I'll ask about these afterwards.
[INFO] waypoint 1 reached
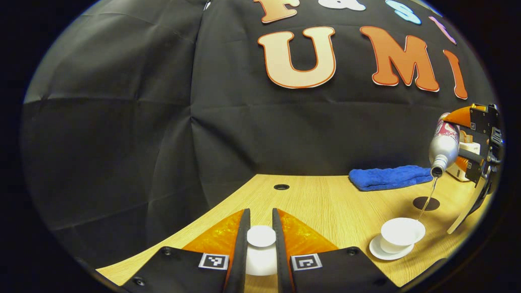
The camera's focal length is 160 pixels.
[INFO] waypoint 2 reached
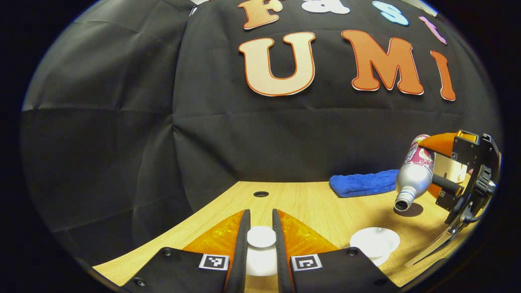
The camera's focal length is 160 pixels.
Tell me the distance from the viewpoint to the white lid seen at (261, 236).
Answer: around 9.6 cm
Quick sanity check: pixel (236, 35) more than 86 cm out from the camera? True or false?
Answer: false
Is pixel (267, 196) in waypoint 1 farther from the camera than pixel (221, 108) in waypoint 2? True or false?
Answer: false
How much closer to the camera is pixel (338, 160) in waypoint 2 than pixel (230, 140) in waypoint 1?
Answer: 10.0 cm
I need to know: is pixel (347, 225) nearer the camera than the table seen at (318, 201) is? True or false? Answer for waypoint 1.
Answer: true
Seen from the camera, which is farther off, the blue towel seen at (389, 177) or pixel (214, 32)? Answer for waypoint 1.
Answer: pixel (214, 32)
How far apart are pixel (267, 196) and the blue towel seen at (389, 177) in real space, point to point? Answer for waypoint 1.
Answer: around 44.8 cm
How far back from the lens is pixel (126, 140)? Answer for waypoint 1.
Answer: around 36.1 cm
